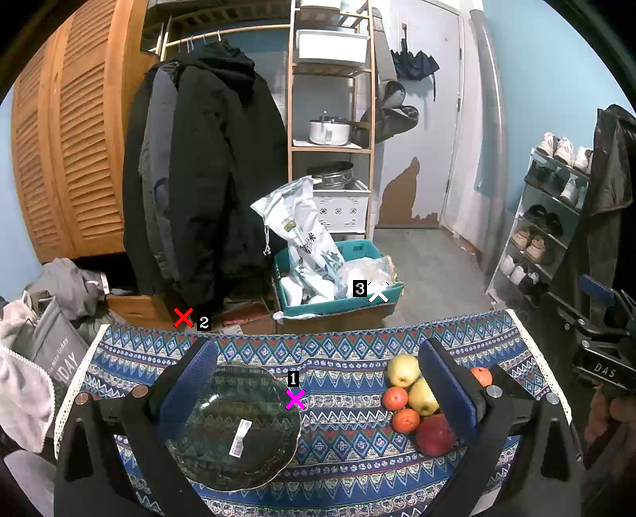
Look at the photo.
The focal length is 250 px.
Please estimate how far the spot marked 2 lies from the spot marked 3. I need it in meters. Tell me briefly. 0.797 m or so.
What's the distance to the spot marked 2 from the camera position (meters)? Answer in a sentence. The depth is 0.921 m.
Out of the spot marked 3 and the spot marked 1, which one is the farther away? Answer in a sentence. The spot marked 3 sits farther back.
